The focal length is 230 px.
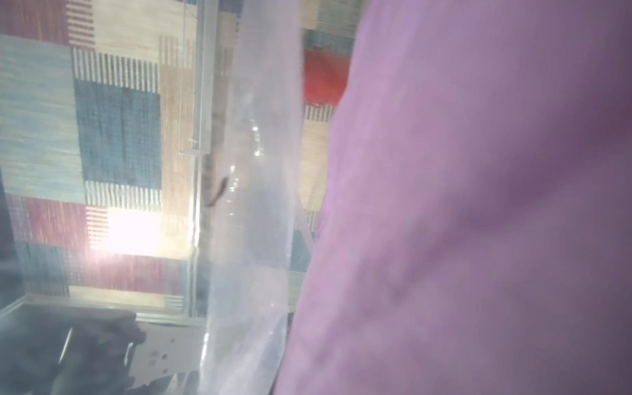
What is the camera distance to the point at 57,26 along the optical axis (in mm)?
567

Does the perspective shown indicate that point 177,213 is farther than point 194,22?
Yes

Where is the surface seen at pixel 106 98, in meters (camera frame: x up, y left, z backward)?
(0.249, 0.569, -0.617)

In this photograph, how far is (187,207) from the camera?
0.711m

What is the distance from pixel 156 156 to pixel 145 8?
1.135ft

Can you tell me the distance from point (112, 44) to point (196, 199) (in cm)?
42.0

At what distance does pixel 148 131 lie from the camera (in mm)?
648

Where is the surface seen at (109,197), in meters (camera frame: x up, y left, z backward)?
(-0.001, 0.619, -0.682)

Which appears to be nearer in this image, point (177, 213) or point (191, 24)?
point (191, 24)

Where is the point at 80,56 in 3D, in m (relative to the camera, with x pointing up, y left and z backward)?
(0.340, 0.610, -0.588)

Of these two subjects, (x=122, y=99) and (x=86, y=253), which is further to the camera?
(x=86, y=253)

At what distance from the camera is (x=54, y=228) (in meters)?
0.689

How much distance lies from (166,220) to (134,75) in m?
0.384

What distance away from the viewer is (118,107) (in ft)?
2.051

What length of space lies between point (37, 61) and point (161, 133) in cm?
32.3

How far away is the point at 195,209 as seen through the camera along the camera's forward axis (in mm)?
708

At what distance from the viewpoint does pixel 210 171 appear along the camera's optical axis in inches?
27.11

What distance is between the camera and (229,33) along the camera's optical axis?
0.602 metres

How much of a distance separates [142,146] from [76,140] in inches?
6.82

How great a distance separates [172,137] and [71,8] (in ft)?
1.144

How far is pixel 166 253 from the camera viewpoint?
741mm
